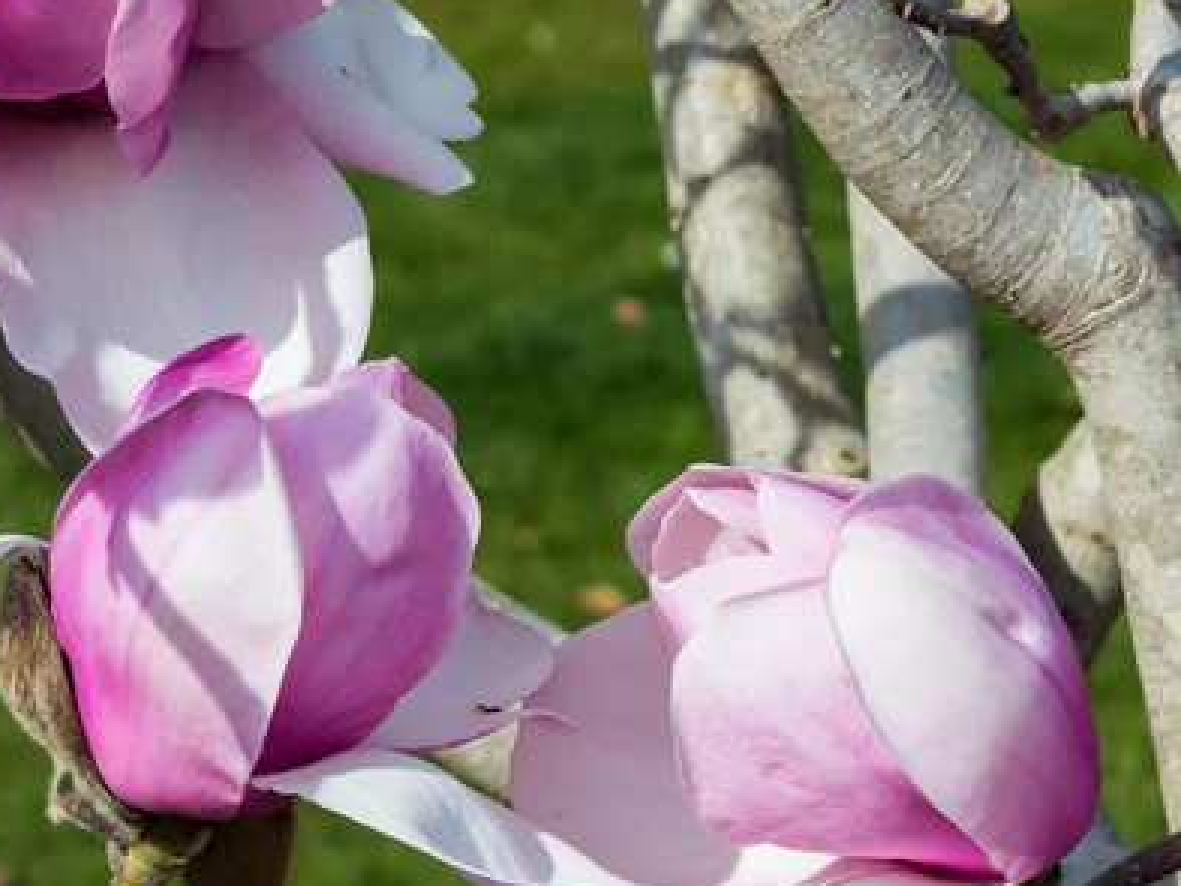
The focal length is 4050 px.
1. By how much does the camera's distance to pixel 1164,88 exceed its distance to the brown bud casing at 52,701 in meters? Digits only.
0.124
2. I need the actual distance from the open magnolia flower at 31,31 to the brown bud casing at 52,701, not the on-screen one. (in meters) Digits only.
0.110
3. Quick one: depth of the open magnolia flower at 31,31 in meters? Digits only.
0.658
